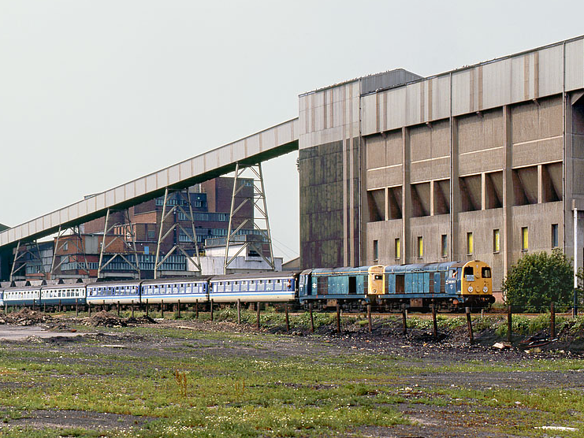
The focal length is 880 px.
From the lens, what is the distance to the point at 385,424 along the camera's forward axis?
18883 mm

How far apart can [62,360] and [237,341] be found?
1812cm

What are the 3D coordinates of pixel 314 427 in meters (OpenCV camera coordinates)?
(0.47, 4.33, 18.09)

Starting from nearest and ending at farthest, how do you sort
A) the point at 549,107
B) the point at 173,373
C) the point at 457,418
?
the point at 457,418
the point at 173,373
the point at 549,107

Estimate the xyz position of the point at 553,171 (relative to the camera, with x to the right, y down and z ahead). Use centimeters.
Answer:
(1974, -361, 6577)

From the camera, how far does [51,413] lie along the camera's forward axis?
1981 cm

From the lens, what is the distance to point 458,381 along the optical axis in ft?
96.8

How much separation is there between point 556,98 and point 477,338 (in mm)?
23440

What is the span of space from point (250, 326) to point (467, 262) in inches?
757

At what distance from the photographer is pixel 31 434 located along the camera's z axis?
1626 centimetres

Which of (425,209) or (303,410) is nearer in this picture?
(303,410)

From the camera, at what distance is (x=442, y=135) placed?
246 ft

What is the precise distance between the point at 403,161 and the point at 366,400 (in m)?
56.5

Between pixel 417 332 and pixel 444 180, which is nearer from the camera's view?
pixel 417 332

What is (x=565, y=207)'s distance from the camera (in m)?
63.4

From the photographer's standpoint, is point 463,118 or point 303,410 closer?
point 303,410

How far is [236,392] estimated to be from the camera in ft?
81.1

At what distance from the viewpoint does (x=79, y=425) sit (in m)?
18.0

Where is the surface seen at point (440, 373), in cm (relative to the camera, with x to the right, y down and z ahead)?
(566, 588, 3317)

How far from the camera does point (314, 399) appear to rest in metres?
23.1

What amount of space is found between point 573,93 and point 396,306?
20284 mm

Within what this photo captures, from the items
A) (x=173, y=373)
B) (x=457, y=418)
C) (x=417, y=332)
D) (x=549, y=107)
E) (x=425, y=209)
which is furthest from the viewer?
(x=425, y=209)

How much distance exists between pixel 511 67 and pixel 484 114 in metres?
4.45
